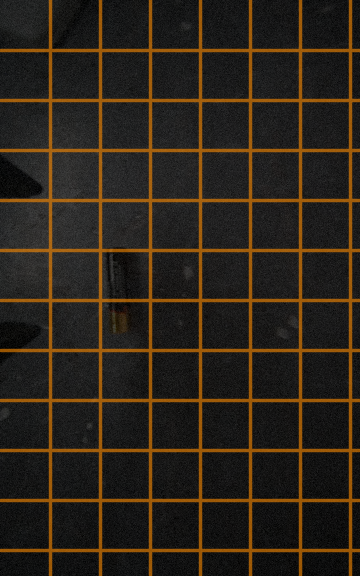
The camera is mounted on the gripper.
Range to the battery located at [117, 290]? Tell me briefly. 5.5 inches.
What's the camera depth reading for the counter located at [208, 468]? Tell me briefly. The counter located at [208, 468] sits about 5.4 inches away.
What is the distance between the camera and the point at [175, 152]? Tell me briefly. About 5.3 inches.
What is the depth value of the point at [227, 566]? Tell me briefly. 5.4 inches or so.
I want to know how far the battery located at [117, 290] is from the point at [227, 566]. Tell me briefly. They're about 5.5 inches apart.
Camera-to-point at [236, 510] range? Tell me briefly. Around 5.4 inches.
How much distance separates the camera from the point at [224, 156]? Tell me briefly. Roughly 5.2 inches.
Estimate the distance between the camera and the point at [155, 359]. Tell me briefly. The point at [155, 359] sits about 5.5 inches away.
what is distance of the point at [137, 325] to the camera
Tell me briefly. Roughly 5.5 inches from the viewpoint.
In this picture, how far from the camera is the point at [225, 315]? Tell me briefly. Estimated at 5.3 inches.
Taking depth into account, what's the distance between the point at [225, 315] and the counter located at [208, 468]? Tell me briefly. Around 3.0 inches, point to point.
